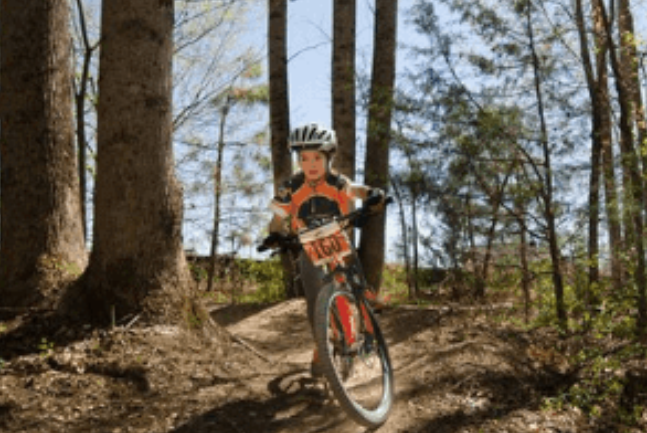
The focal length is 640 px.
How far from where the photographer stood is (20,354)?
5765 millimetres

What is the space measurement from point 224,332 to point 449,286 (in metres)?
5.18

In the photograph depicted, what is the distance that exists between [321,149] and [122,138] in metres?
1.85

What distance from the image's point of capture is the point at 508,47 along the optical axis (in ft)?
29.1

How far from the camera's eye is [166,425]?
5082 mm

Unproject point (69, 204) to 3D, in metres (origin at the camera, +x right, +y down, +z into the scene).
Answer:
(-2.67, -0.11, 7.57)

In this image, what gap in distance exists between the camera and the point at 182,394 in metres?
5.48

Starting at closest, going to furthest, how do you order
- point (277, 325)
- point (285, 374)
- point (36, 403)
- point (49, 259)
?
point (36, 403)
point (285, 374)
point (49, 259)
point (277, 325)

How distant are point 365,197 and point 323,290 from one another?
1.07 m

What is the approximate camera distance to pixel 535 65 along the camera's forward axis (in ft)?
28.3

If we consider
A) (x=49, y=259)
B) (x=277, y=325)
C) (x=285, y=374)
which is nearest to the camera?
(x=285, y=374)

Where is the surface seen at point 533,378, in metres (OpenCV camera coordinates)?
(2.07, 1.61, 6.07)

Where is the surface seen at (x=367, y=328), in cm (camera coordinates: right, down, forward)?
(40, 97, 558)

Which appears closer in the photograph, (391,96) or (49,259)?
(49,259)

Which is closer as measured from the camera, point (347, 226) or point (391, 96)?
point (347, 226)

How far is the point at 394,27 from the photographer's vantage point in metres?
10.4

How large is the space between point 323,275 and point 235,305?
5.26m

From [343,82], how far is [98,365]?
6222 millimetres

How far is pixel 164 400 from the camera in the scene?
5.38 m

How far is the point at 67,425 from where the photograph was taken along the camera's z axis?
4960 mm

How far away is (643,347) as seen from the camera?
19.6 ft

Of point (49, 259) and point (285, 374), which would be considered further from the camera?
point (49, 259)

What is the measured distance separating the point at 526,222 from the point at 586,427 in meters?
3.47
